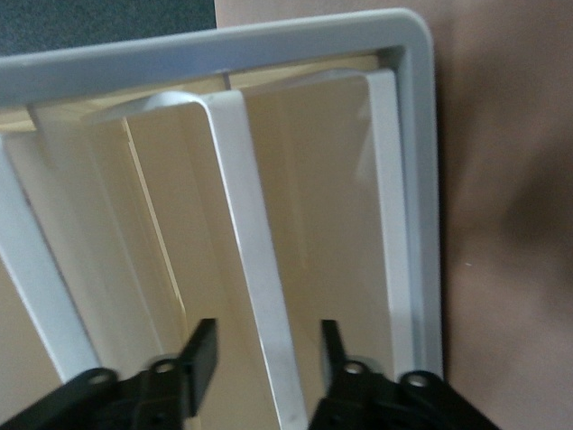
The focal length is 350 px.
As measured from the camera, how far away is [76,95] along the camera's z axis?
101 mm

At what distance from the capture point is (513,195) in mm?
126

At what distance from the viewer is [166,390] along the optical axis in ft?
0.329

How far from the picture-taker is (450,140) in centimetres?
14.9

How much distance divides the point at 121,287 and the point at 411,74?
0.533 feet

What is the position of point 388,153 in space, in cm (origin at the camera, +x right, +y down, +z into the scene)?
(4.3, -2.6, 14.9)

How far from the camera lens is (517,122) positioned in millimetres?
119

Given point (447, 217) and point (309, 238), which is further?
point (309, 238)

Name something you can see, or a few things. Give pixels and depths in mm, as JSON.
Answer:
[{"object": "white drawer-front bar", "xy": [250, 259], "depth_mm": 119}]

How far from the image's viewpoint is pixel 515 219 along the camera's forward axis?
12.8 centimetres

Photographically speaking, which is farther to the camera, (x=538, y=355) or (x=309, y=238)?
(x=309, y=238)

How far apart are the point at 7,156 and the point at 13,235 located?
0.023m

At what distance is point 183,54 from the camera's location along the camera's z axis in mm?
106

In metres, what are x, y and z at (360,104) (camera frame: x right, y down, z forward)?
(0.031, -0.047, 0.149)

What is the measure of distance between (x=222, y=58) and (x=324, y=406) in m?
0.105

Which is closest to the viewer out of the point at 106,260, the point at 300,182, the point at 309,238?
the point at 106,260

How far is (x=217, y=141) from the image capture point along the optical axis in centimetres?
10.7

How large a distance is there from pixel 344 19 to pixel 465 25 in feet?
0.156
